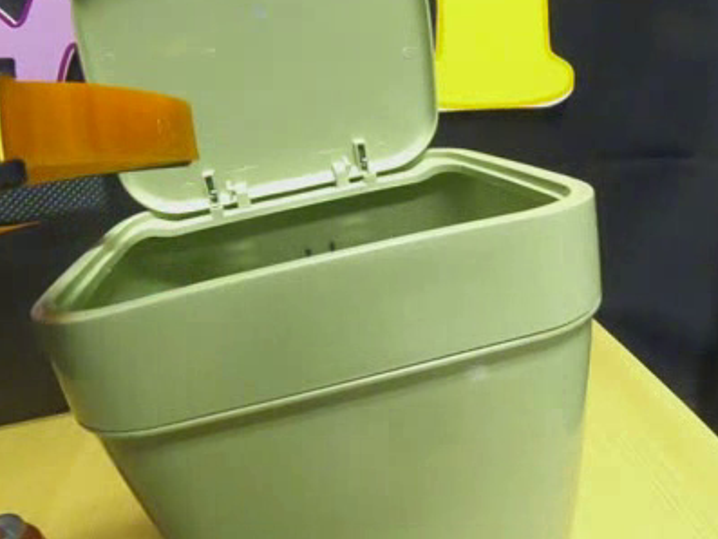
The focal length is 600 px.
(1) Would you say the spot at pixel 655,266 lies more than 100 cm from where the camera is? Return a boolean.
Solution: false
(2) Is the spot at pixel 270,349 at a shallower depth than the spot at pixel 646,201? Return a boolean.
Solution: true
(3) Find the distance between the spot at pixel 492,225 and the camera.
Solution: Close to 16.5 cm.
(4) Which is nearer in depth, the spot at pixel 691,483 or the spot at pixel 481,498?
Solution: The spot at pixel 481,498 is the nearer one.
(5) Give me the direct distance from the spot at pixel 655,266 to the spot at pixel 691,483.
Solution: About 33.5 cm.
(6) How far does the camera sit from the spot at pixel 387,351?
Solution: Roughly 17.0 cm from the viewpoint.
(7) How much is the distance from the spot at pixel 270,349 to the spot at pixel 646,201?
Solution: About 55.8 cm, straight-line.
